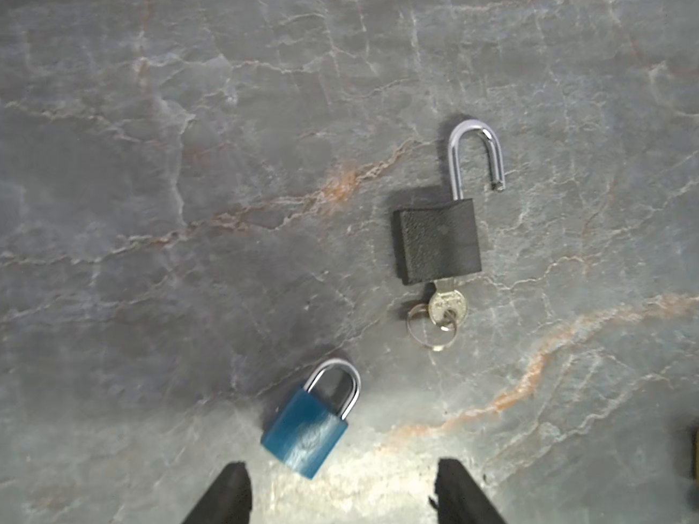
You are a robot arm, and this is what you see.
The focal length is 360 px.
To make the black padlock at x=439, y=242 bump the blue padlock at x=303, y=434 by a sideways shove, should the shove go rightward or leftward, as the camera sees it? -> leftward
If a robot misplaced the black padlock at x=439, y=242 onto the blue padlock at x=303, y=434's location, which direction in the image fixes it, right or left? -> right
